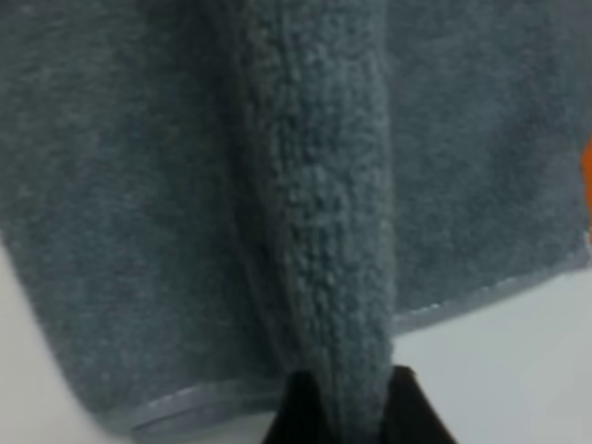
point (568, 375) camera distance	251mm
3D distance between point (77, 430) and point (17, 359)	26mm
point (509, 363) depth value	246mm
